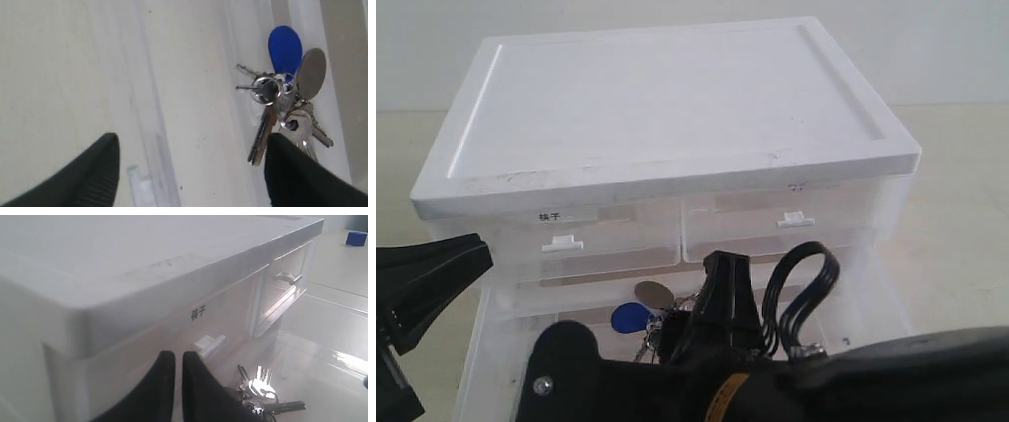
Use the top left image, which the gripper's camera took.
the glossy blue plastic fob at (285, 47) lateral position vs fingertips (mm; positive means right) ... +64
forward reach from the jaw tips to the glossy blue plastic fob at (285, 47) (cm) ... 10.7
